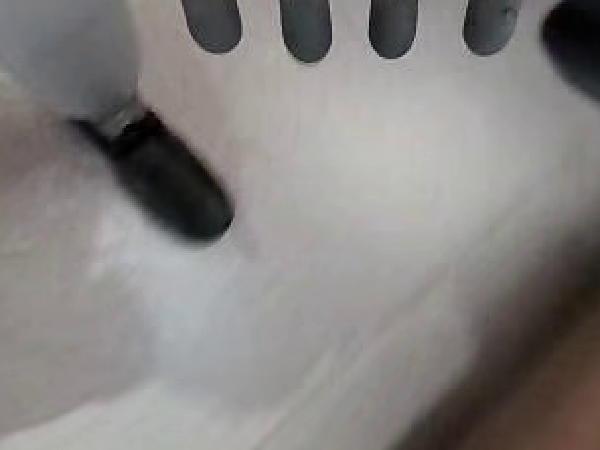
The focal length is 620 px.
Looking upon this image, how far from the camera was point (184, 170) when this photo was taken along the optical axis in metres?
0.580

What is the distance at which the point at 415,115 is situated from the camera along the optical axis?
68.1cm

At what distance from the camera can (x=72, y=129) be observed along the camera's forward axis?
1.872 ft

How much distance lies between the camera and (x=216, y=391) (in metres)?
0.630

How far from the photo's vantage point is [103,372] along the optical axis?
1.946 feet

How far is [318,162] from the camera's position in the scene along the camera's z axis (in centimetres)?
64.9

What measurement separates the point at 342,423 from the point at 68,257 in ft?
1.106

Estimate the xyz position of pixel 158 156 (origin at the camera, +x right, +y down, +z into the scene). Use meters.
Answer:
(-0.130, -0.063, 0.569)

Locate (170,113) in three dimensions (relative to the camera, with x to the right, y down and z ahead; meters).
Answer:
(-0.124, -0.108, 0.593)

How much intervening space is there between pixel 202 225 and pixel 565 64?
1.651 ft

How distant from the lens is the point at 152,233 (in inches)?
23.65

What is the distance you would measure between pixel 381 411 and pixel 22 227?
421mm

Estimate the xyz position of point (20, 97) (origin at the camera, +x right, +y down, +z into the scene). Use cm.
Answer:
(-25.0, -11.4, 55.6)

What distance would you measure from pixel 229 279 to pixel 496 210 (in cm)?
33.1

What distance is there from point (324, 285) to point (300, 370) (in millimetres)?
93

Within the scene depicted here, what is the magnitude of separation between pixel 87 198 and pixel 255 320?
204mm

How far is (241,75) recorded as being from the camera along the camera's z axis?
613 mm

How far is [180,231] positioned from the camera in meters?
0.592
